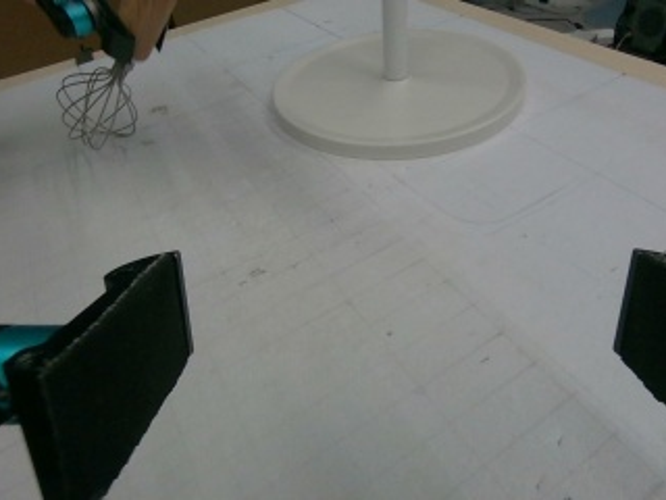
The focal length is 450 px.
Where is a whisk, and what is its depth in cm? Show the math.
Location: (94, 98)
Endpoints: (64, 117), (132, 98)
Size in pixels = √((132 - 64)² + (117 - 98)²) = 71 px
Real size ≈ 6.4 cm
Distance from the camera = focal length · real size / size in pixels = 450 · 6.4 / 71 = 40.6 cm
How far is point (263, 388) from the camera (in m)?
0.20
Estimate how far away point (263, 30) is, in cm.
52.2
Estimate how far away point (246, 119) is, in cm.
37.5
